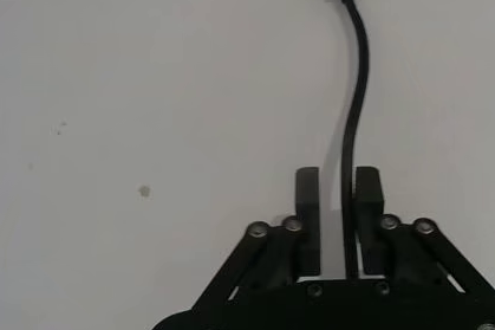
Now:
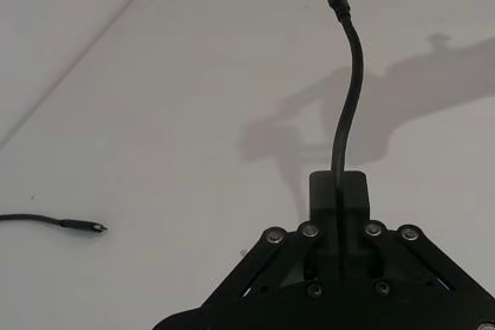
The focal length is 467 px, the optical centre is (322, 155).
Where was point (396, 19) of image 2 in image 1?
out of view
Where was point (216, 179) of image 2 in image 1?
[108, 71]
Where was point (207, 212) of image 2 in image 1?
[97, 120]
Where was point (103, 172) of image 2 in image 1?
out of view
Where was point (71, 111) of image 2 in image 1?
out of view
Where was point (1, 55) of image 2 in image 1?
out of view
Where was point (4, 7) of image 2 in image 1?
out of view
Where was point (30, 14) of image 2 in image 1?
out of view
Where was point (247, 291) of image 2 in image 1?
on the gripper
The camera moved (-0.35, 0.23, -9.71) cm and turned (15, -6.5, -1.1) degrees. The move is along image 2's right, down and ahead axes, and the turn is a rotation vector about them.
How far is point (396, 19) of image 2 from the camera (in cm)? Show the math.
In image 1: out of view, so can't triangulate
Estimated depth ≈ 42.4 cm
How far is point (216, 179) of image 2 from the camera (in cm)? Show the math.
In image 1: (108, 71)
Lens distortion: small
Corrected for the turn = (108, 71) rotated by (-15, 6.5, 1.1) degrees = (172, 192)
Disparity in x = 172 − 216 = -44 px
Pixels from centre = 172 − 322 = -150 px
Depth = (focal length × move right − pixels from centre × move ahead) / disparity = (467 × (-0.35) − (-150) × (-9.71)) / (-44) = (-163.45 − 1456.5) / (-44) = -1619.95 / (-44) = 36.8 cm
